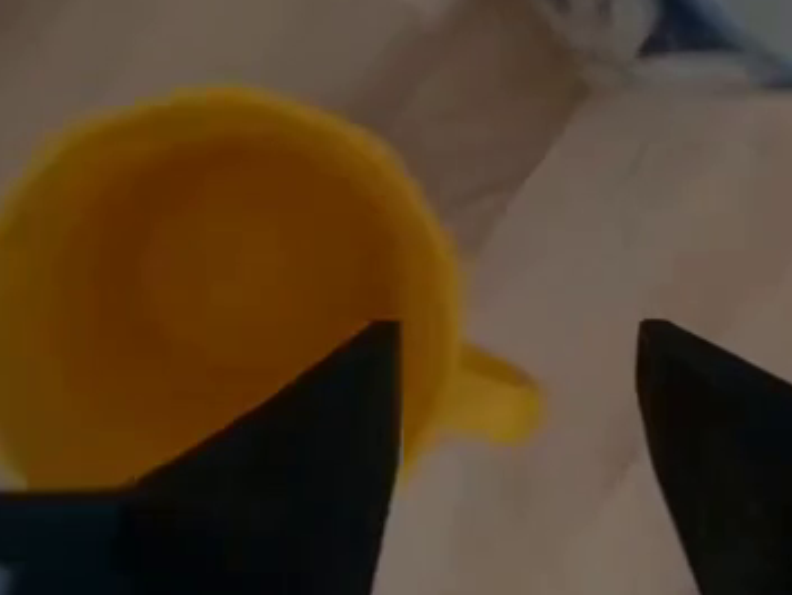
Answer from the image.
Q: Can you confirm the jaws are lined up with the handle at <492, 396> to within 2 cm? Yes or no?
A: no
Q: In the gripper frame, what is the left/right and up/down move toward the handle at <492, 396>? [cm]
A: 0.4 to the left, then 3.2 down
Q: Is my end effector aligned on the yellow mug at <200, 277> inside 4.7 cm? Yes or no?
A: no
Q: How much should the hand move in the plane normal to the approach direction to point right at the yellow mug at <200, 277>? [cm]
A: 8.4 to the left, then 2.7 down
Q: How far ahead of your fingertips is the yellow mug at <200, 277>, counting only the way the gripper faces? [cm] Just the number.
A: 9.1
